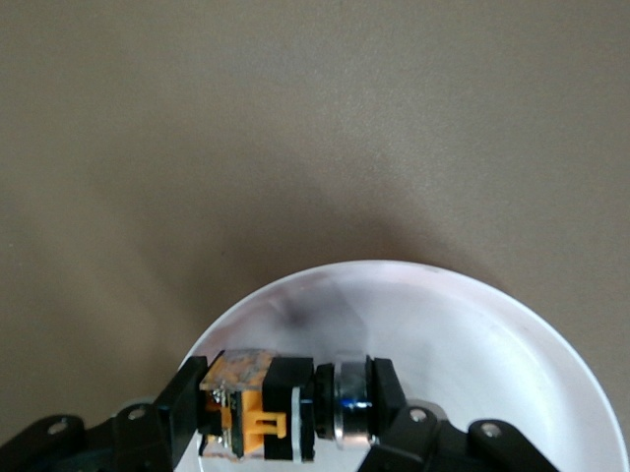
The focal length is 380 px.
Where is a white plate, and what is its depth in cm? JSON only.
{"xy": [471, 351], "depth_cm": 15.3}
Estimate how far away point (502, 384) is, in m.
0.15
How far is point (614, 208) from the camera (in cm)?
14.7
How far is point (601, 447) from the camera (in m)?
0.14
